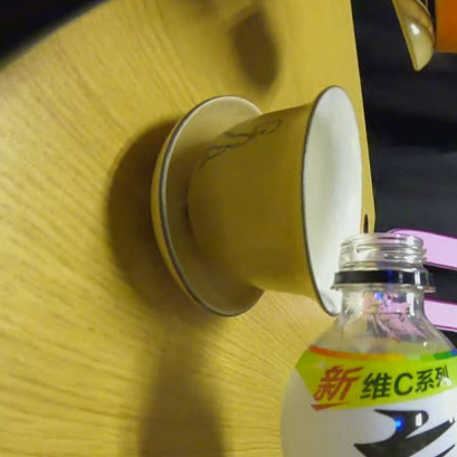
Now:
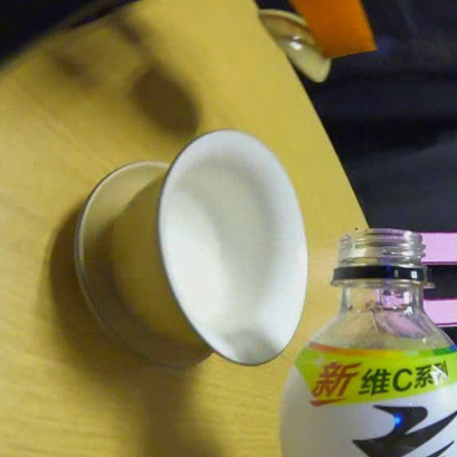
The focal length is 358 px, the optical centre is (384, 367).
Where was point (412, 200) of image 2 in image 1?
[424, 200]
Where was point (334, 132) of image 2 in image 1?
[370, 117]
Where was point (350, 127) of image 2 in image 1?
[385, 116]
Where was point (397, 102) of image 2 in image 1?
[439, 104]
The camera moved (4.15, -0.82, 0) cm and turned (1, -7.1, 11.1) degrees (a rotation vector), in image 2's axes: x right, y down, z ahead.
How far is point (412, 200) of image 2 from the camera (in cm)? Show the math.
Match in image 1: (424, 200)
Lens distortion: too large to triangulate
Depth ≈ 77.8 cm
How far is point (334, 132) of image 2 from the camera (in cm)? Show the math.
Match in image 1: (370, 117)
Lens distortion: too large to triangulate
Depth ≈ 72.2 cm
